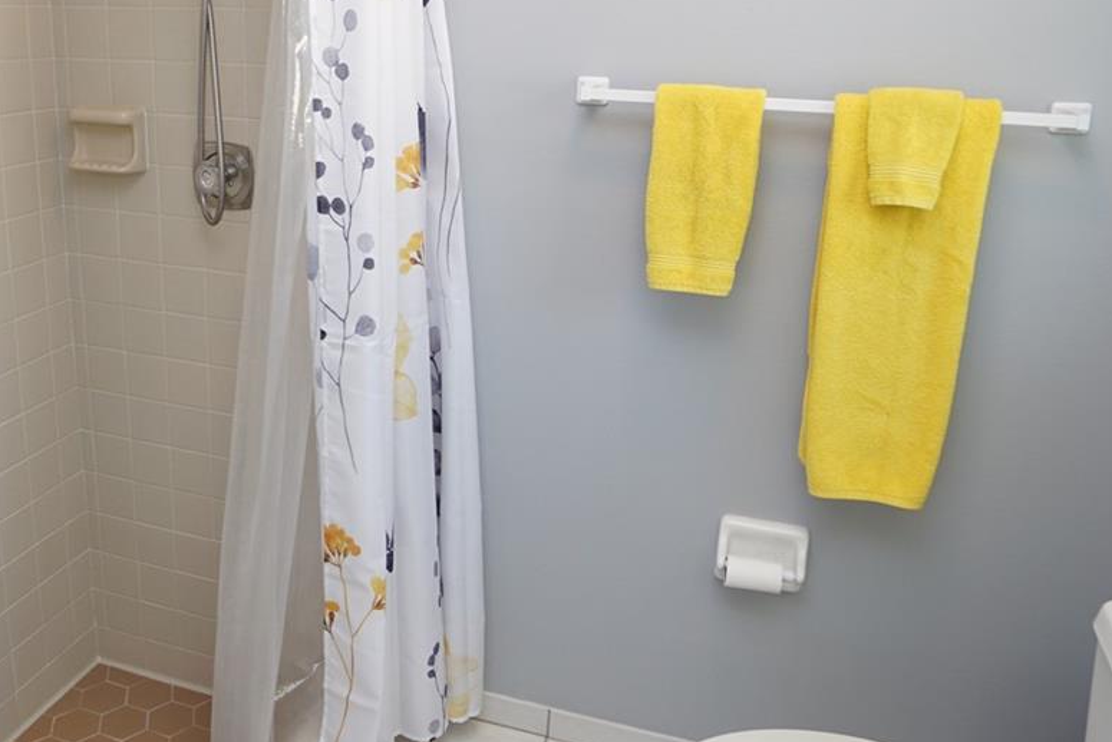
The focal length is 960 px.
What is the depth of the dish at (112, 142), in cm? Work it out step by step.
Endpoints: (70, 142), (145, 142)
Real span ≈ 16.3 cm
Apparent span = 145 - 70 = 75 px
Distance from the camera = focal length × real span / apparent span = 960 × 16.3 / 75 = 208.6 cm
